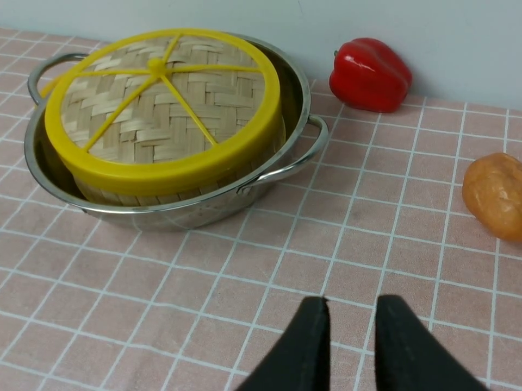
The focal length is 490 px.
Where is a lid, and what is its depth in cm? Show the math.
Location: (163, 113)
Opposite edges: (46, 128), (279, 95)
Size in the image = √((279 - 46)² + (128 - 95)²) = 235 px
True size ≈ 21.7 cm
Depth = focal length · true size / size in the image = 490 · 21.7 / 235 = 45.2 cm
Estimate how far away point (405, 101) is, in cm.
60.3
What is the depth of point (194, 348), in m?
0.408
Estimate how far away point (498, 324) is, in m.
0.407
